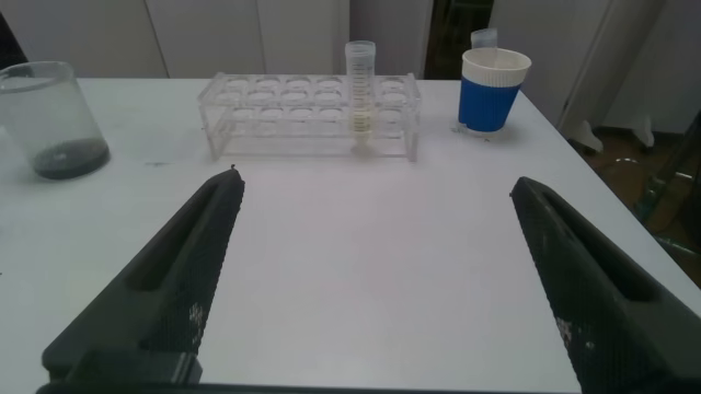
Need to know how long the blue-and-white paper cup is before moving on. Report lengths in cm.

~10.6 centimeters

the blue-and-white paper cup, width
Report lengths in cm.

~6.2 centimeters

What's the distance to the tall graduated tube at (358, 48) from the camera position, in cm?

~36.0 centimeters

